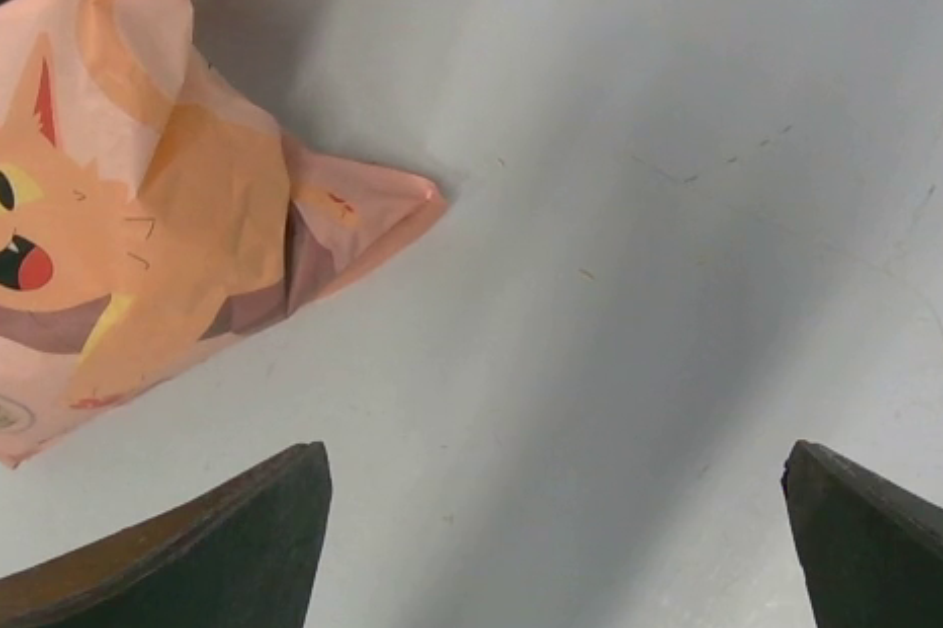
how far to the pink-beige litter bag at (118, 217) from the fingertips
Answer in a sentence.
It measures 19.9 centimeters.
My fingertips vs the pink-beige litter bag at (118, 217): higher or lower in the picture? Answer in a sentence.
In the picture, the fingertips appear lower than the pink-beige litter bag at (118, 217).
